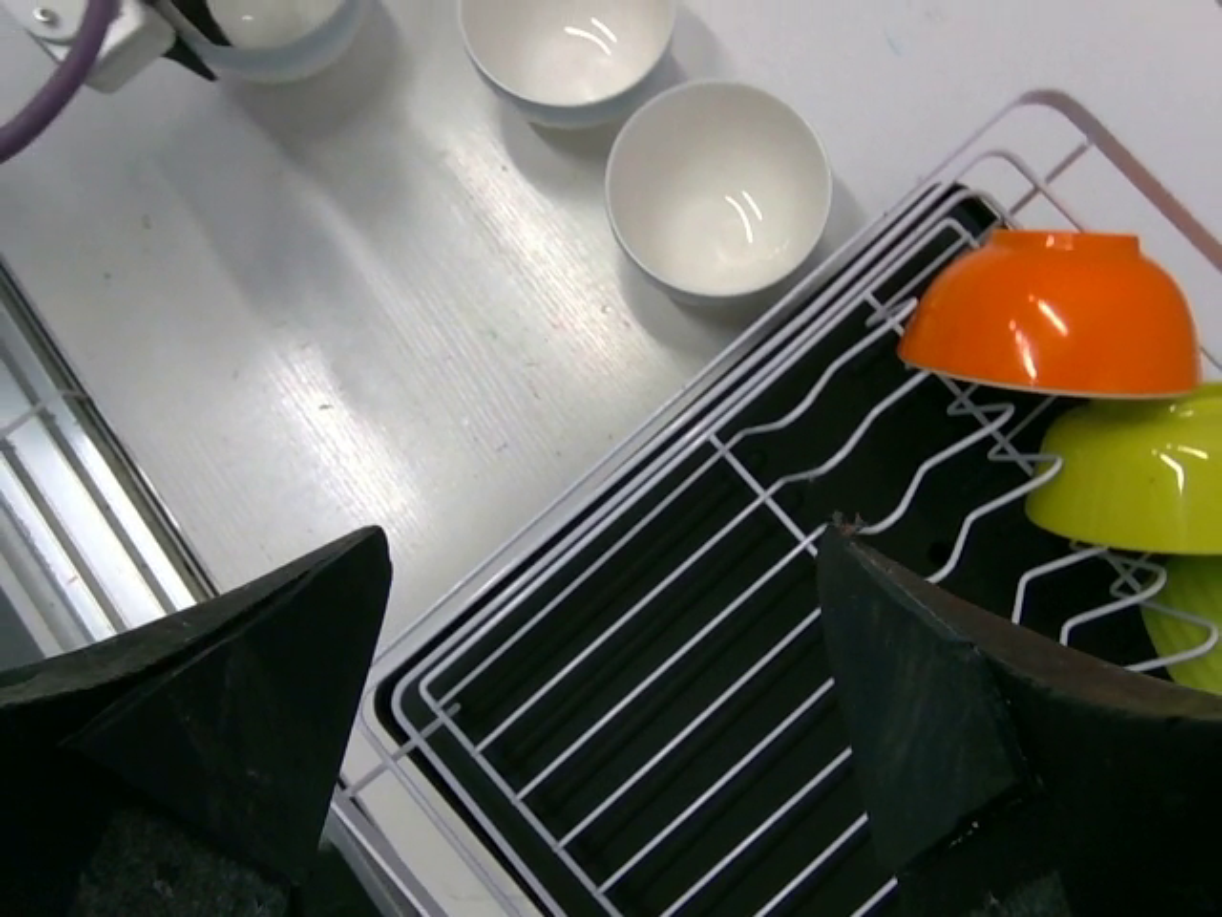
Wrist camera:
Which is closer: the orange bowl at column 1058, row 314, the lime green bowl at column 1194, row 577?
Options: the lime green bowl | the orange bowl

the orange bowl

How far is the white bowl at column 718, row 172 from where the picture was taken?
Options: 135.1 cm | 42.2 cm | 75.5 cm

42.2 cm

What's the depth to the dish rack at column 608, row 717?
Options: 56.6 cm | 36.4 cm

36.4 cm

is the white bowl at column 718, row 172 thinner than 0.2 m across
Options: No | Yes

Yes

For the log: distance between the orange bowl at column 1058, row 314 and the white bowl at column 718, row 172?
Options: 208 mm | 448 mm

208 mm

